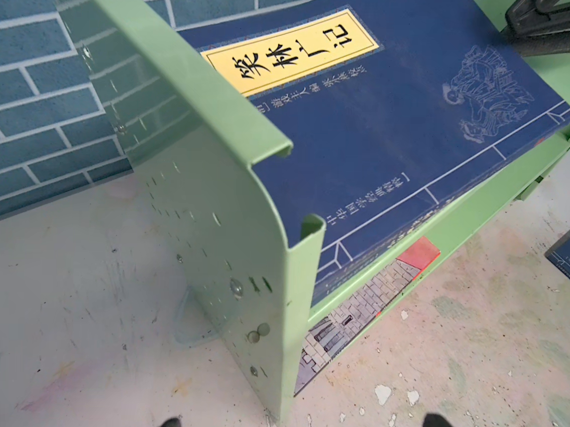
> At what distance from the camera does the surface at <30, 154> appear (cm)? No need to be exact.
The camera is 49 cm from the surface at <30, 154>.
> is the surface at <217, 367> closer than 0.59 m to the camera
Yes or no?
yes
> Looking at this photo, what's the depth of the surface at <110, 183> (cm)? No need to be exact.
About 55 cm.
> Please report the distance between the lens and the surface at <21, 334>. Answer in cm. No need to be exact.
Close to 41 cm.
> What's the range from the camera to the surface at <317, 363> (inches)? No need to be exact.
It's about 11 in away.
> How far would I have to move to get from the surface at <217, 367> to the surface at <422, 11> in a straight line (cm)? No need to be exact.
It comes to 37 cm.
